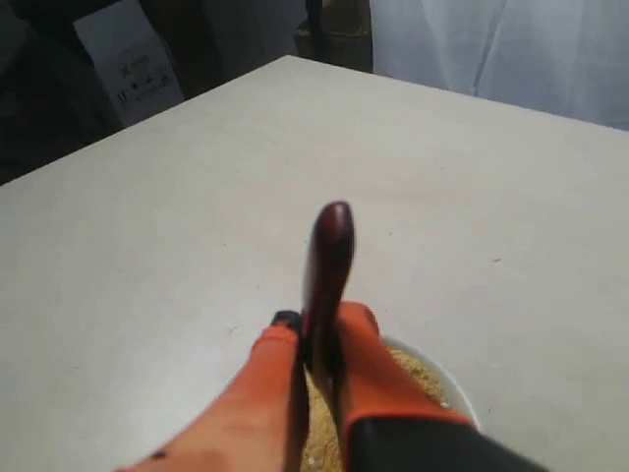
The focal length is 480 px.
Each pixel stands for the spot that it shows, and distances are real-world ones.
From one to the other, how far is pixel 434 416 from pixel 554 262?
32.9 centimetres

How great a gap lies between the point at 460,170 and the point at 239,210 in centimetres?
21.7

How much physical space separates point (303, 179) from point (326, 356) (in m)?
0.406

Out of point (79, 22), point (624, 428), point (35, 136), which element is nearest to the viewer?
point (624, 428)

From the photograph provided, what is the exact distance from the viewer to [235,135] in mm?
599

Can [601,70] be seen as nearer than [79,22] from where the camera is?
Yes

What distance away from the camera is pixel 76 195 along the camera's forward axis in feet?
1.757

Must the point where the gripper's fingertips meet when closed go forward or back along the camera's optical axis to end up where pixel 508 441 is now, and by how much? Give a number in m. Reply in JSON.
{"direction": "forward", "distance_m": 0.142}

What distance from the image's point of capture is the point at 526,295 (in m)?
0.337

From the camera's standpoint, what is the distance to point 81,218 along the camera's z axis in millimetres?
495

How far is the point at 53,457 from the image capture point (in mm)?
291

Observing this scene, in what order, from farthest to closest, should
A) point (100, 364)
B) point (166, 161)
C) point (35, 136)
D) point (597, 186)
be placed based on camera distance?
point (35, 136) > point (166, 161) > point (597, 186) > point (100, 364)

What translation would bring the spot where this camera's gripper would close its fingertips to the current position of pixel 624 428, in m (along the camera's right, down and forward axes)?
(0.163, 0.079, 0.138)

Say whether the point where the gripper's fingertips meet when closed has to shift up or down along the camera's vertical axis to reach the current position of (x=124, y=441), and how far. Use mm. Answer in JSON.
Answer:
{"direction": "down", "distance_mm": 101}

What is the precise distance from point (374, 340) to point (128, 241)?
40.1cm

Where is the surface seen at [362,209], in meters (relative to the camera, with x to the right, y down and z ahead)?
(0.045, -0.006, 0.441)

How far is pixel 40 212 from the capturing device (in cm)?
51.6

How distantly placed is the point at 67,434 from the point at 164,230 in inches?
7.82

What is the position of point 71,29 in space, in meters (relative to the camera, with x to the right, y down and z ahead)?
(-0.613, -0.471, 1.238)

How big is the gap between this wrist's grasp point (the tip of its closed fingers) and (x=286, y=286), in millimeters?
257

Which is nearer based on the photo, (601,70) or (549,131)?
(549,131)

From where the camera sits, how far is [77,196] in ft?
1.749

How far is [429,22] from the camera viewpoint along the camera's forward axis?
2.347 feet

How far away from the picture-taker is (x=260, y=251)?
1.360ft

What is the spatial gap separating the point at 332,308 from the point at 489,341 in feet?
0.840

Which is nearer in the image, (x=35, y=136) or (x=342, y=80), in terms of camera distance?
(x=342, y=80)

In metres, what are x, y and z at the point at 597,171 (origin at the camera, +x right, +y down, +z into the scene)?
(0.253, -0.040, 0.437)
